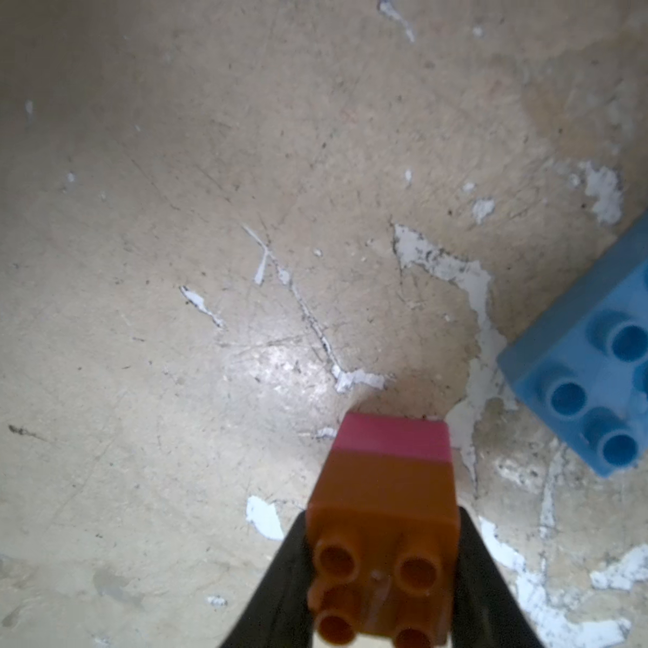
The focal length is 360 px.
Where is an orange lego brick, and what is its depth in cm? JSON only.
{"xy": [383, 518], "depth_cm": 7.4}
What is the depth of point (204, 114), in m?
0.098
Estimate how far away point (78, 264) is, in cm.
11.3
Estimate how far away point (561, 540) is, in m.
0.113
